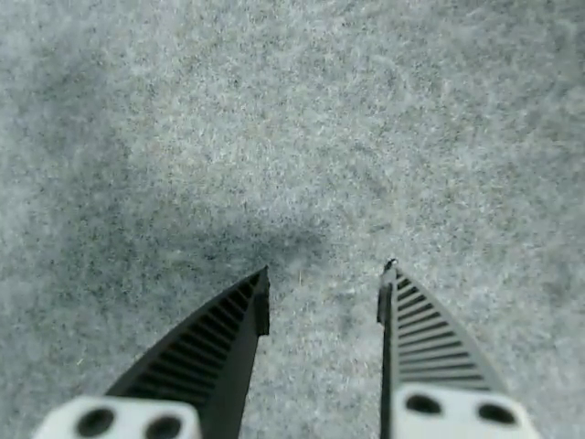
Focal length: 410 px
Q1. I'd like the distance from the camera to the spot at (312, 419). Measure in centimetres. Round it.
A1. 16 centimetres.

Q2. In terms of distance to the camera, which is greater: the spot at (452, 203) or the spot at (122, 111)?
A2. The spot at (122, 111).

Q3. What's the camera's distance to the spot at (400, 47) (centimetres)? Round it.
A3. 16 centimetres.

